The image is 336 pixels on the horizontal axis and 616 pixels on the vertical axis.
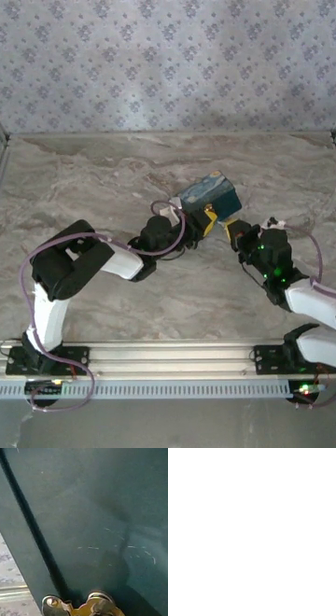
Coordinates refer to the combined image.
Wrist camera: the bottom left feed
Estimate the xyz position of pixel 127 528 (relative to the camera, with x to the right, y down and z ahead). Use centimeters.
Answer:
(1.5, -0.1, 11.8)

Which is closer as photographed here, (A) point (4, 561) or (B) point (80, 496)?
(B) point (80, 496)

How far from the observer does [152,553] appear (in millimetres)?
120

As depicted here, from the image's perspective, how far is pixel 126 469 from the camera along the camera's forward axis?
10.6cm

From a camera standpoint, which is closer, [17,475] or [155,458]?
[155,458]

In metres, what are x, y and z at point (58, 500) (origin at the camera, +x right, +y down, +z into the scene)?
(-0.009, -0.011, 0.122)

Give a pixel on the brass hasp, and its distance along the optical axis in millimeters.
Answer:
(70,612), 146 millimeters

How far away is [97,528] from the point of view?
123 millimetres

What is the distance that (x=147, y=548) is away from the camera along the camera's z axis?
12.0 centimetres

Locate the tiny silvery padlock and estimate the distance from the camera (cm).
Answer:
[100, 604], 13.9 cm

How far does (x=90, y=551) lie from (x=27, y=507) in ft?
0.096

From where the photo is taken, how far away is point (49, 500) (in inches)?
4.88

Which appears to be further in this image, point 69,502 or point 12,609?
point 12,609

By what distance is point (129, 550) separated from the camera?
0.123m

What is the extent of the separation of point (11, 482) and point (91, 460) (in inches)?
1.31

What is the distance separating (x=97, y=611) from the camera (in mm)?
139

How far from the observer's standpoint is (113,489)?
11.2 cm

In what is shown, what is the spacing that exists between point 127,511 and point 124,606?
4.7 centimetres

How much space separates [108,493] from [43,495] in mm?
25
